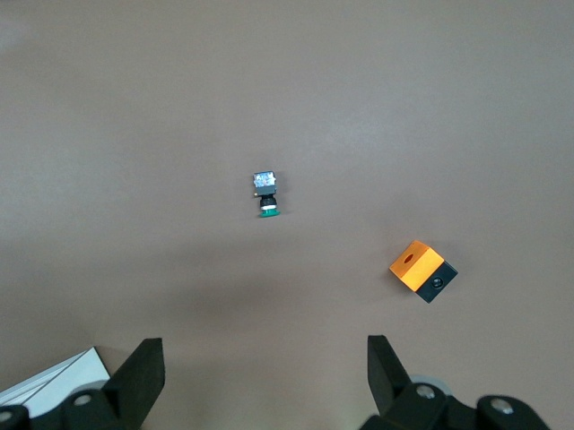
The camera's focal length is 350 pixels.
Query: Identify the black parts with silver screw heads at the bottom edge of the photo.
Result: They are the fingers of the gripper.
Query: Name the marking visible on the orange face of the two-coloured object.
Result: A small dark round hole
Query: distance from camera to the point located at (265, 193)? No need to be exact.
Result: From where the picture was taken, the point located at (265, 193) is about 0.61 m away.
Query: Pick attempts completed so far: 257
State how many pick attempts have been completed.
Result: 257 pick attempts
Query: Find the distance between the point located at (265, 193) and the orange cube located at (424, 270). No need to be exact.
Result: The 3D distance between the point located at (265, 193) and the orange cube located at (424, 270) comes to 0.30 m.
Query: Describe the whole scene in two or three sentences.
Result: A plain grey-beige surface fills most of the view, with a small dark and silvery component with a green end near the middle and an orange and black block to its right. Two black gripper fingers reach in from the bottom edge. A white angular object is partly visible in the lower left corner.
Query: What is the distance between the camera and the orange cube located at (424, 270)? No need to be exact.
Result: From the lens, the orange cube located at (424, 270) is about 0.57 m away.
